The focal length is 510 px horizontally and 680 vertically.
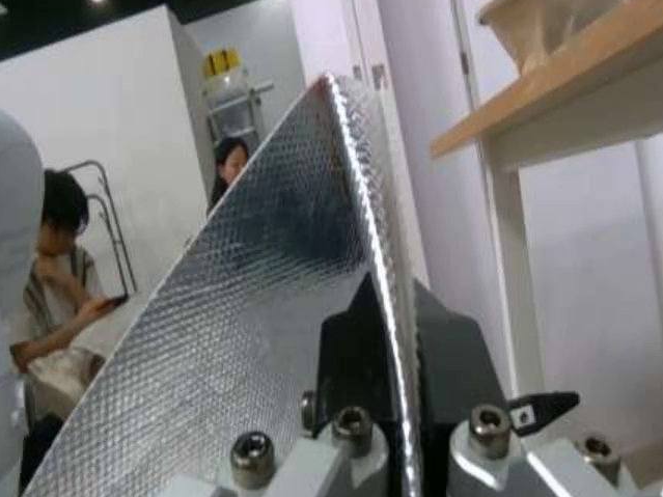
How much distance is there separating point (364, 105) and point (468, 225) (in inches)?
45.55

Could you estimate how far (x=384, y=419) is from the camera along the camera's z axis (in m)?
0.097

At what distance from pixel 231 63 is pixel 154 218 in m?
1.169

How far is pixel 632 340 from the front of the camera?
4.101 ft

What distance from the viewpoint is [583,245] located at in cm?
123.5

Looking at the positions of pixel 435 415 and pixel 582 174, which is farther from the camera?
pixel 582 174

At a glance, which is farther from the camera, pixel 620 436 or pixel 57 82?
pixel 57 82

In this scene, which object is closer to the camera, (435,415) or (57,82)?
(435,415)

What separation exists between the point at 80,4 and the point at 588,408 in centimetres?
528.5

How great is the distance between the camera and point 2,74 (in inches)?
121.53

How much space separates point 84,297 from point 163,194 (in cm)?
141.2

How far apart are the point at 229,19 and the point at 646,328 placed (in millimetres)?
4779

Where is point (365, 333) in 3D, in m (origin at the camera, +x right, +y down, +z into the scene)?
(0.008, 0.015, 0.114)

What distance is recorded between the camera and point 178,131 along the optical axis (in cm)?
311.5

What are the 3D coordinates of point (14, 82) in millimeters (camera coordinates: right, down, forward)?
(-1891, -739, 3082)

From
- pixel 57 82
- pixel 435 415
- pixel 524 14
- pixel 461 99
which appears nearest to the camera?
pixel 435 415

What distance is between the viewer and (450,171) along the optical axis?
1228 millimetres

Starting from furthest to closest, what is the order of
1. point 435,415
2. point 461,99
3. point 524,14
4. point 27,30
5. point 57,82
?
point 27,30 > point 57,82 > point 461,99 > point 524,14 > point 435,415

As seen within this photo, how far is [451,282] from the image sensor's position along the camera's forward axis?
1.263 m

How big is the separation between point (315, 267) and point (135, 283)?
10.502 ft

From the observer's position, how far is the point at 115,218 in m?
3.088

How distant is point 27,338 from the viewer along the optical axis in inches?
64.61

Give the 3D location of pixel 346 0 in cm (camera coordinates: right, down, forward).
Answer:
(3.3, -40.5, 112.0)
